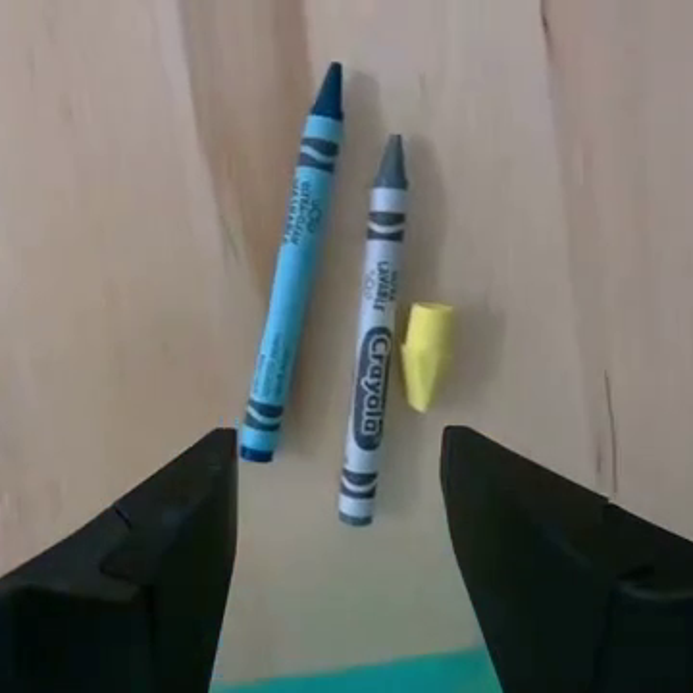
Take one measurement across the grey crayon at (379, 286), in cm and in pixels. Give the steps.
True size ≈ 9.3 cm
Endpoints: (354, 525), (396, 136)
Apparent size = √((396 − 354)² + (525 − 136)²) = 391 px
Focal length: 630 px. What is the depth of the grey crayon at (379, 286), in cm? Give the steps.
Depth = focal length × true size ÷ apparent size = 630 × 9.3 ÷ 391 = 15.0 cm
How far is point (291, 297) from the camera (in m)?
0.143
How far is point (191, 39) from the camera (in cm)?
14.1
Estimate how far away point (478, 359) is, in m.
0.152
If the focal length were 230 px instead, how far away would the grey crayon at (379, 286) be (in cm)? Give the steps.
Depth = focal length × true size ÷ apparent size = 230 × 9.3 ÷ 391 = 5.5 cm
